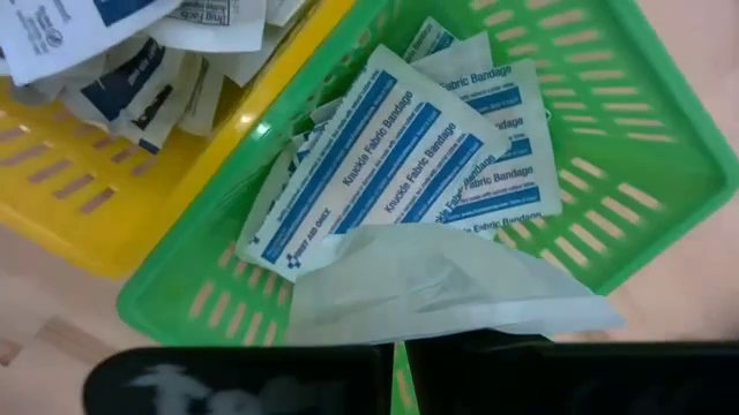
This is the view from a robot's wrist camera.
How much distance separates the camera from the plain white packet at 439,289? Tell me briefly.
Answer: Roughly 8.1cm from the viewpoint.
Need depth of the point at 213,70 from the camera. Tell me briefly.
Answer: I'd estimate 12.1cm.
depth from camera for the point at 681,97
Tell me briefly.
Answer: 9.6cm or so.
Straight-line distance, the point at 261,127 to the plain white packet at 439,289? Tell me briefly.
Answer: ~5.6cm
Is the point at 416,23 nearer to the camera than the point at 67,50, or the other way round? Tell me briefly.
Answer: Pretty sure it's the point at 67,50.
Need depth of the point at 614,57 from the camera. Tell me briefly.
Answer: 9.9cm or so.
